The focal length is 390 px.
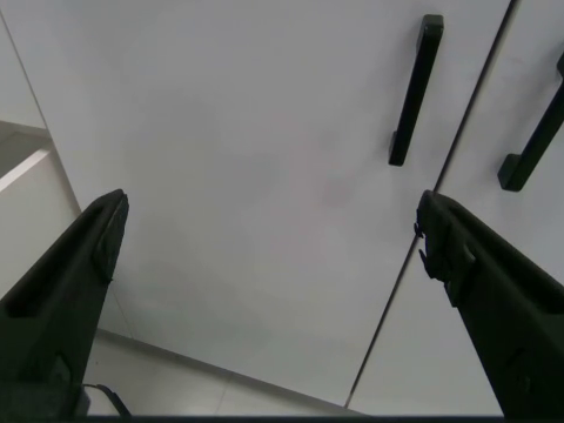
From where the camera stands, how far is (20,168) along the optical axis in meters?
0.408

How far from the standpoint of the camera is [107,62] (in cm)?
32.5

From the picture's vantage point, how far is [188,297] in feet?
1.767

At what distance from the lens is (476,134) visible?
295mm

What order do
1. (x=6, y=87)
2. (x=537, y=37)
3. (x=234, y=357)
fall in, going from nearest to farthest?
(x=537, y=37) → (x=6, y=87) → (x=234, y=357)

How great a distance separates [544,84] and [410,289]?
8.95 inches

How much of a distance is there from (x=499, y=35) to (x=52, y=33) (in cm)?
34.9

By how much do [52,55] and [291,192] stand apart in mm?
256

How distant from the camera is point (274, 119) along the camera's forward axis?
12.71 inches

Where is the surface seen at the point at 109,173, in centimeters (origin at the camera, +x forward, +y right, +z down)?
(41.6, -19.5, -4.3)

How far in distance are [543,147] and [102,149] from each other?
387 mm

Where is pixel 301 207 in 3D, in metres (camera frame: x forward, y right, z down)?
(0.380, 0.017, -0.004)

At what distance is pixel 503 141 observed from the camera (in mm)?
295

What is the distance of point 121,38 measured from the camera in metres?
0.307

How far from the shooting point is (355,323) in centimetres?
47.9

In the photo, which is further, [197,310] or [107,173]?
[197,310]

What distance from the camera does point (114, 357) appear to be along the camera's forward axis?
68.2 centimetres

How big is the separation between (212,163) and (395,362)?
35.4cm

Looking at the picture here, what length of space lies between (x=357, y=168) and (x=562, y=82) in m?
0.144

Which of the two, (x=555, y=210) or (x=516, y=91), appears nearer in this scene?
(x=516, y=91)

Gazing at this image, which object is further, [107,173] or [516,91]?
[107,173]

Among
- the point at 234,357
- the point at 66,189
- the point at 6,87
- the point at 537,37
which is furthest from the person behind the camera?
the point at 234,357

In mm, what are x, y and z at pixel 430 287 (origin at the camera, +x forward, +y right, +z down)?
(406, 150, 78)
